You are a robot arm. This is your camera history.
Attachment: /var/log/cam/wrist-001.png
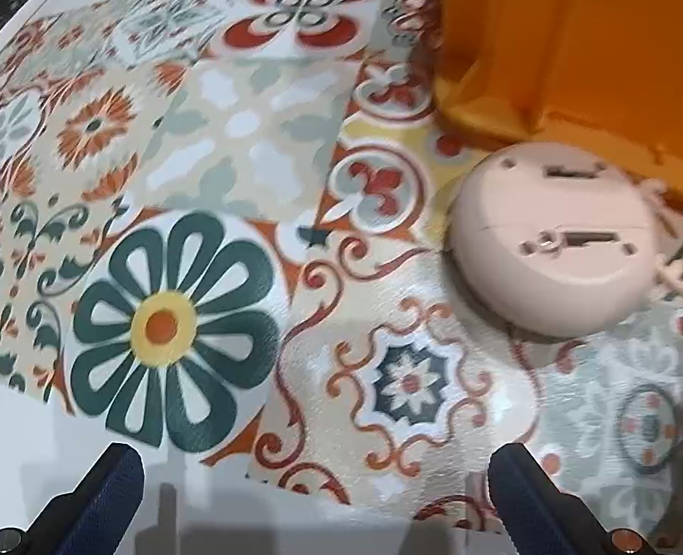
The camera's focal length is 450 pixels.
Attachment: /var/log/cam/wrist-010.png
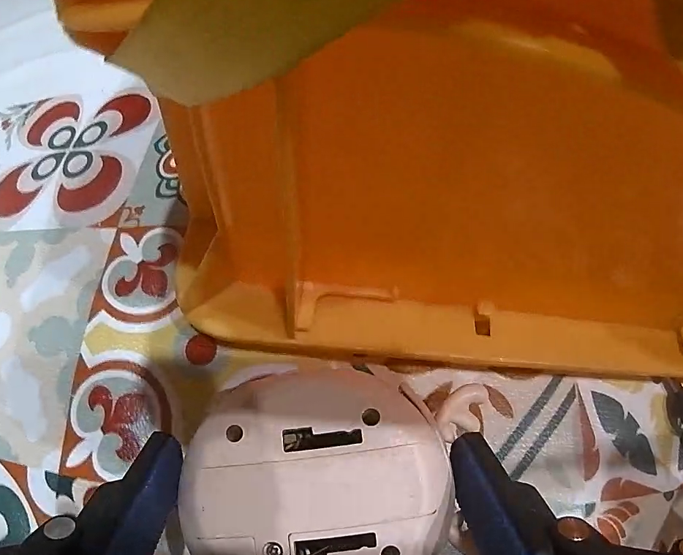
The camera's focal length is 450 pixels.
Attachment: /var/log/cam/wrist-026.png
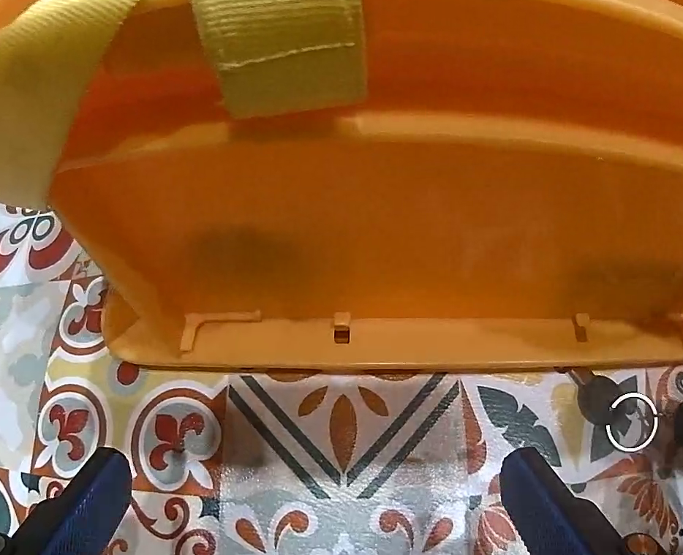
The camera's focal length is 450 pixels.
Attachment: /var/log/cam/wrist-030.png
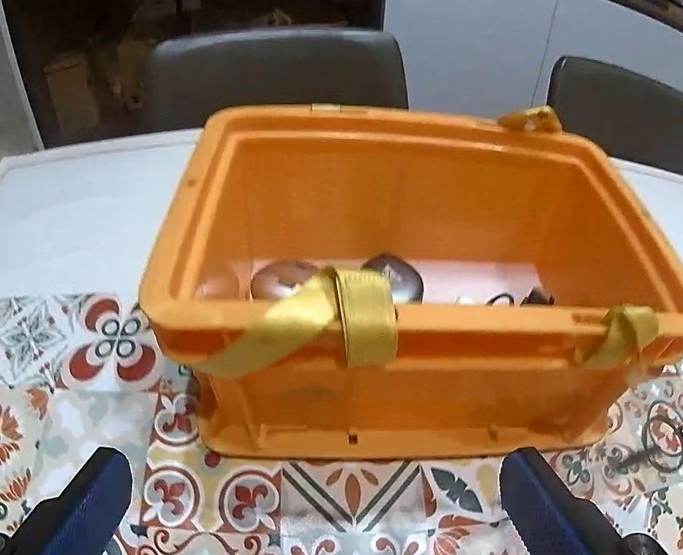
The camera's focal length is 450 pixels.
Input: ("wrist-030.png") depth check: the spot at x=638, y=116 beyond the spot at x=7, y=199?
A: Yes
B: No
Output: A
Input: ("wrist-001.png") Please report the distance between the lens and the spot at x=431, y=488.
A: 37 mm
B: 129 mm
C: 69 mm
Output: B
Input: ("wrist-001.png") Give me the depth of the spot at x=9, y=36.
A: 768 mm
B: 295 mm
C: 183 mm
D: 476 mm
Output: B
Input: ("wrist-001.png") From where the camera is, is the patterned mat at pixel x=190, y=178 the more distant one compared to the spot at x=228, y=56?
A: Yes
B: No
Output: B
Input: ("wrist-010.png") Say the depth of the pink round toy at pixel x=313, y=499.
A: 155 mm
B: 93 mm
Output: B
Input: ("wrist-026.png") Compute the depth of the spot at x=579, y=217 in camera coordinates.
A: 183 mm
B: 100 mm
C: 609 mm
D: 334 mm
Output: B
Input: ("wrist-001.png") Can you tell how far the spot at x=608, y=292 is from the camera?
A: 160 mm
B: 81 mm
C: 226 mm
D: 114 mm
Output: D
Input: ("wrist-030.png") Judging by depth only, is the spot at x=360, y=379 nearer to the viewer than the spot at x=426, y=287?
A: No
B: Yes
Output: B
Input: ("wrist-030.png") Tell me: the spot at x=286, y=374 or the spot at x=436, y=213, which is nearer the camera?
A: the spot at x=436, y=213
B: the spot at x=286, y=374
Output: B
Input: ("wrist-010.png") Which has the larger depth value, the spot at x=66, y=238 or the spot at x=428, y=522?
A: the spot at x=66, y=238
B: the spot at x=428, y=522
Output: A
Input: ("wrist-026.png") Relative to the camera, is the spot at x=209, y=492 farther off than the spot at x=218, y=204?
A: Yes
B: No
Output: A
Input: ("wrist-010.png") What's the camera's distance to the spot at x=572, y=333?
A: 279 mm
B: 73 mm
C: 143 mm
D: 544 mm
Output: C
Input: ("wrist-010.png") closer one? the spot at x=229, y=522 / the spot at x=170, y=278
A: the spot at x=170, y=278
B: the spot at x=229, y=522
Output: B
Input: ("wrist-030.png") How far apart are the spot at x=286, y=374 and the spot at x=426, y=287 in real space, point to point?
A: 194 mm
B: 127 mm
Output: A
